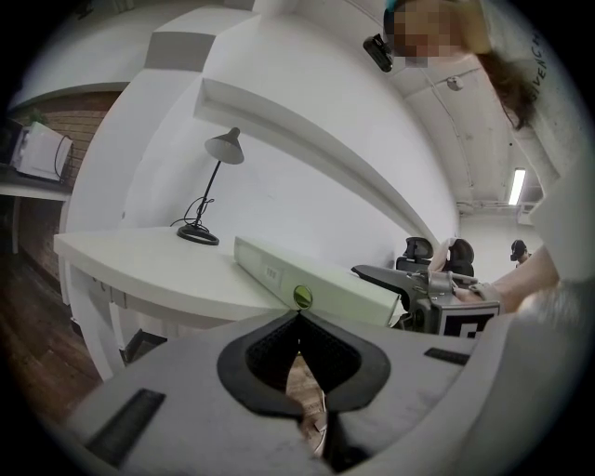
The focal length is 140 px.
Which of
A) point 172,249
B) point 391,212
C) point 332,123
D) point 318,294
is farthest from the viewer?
point 391,212

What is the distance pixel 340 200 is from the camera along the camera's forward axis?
37.77 inches

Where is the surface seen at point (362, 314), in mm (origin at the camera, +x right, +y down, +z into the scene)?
(62, 75, 121)

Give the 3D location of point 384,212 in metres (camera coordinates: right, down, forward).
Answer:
(0.805, -0.240, 1.191)

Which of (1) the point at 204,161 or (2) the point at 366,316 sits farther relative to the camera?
(1) the point at 204,161

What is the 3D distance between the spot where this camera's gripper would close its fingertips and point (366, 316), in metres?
0.063

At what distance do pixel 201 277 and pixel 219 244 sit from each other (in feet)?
1.073

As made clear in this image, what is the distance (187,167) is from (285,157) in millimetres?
543

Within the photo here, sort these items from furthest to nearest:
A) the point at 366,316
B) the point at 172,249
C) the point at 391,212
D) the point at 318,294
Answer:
the point at 391,212, the point at 172,249, the point at 318,294, the point at 366,316

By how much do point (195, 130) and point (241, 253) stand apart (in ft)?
2.627

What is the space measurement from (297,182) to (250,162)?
296 millimetres

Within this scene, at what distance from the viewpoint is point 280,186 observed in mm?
772

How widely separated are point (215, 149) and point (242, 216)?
14.33 inches

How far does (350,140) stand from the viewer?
77.1cm

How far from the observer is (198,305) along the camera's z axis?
133mm

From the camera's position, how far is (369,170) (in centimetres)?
91.0

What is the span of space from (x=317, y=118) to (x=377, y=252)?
115.6 cm

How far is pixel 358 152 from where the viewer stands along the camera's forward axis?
804 millimetres

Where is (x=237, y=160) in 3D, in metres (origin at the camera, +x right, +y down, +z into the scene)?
(-0.218, -0.279, 0.445)

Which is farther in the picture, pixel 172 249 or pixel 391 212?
pixel 391 212

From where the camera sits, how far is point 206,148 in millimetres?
387

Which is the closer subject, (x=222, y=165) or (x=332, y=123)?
(x=222, y=165)

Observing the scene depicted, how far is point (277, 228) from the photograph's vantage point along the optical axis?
2.582 ft

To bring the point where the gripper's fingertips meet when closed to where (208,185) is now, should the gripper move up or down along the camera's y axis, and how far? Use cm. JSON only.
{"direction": "up", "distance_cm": 26.8}

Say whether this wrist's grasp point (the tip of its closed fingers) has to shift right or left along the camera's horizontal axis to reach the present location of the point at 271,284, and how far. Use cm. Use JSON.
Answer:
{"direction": "left", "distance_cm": 4.4}

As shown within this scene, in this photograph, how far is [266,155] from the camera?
0.720 metres

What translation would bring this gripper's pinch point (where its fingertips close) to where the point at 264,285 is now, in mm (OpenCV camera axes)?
(-58, 18, 91)
